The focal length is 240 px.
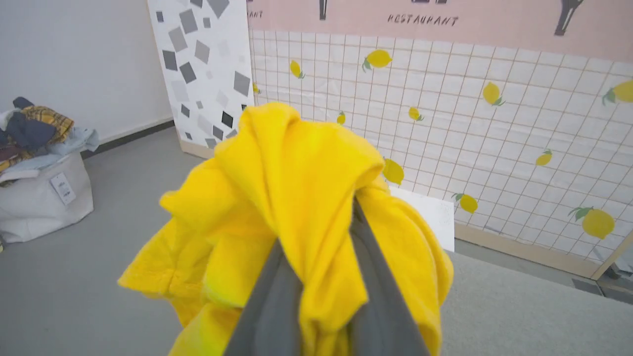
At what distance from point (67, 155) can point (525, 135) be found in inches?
56.86

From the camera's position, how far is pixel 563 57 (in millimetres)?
538

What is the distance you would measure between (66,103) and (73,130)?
47.2 cm

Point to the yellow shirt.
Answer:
(296, 188)

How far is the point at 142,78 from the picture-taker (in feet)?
4.660

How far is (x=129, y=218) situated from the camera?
0.920 metres

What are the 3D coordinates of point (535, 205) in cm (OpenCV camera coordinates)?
(65.6, 10.9, 69.8)

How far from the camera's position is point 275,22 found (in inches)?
31.36

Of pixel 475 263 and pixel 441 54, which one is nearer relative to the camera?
pixel 475 263

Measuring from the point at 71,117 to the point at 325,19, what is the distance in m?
1.329

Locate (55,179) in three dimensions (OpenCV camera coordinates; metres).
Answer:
(-0.870, 0.036, 0.783)

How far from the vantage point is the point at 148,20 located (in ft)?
4.336

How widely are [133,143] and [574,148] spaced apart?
6.494 feet

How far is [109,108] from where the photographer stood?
131.6 cm

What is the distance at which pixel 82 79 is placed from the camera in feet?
3.810

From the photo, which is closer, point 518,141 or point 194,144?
point 518,141

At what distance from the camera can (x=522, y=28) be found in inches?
21.65

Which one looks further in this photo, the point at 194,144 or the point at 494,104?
the point at 194,144
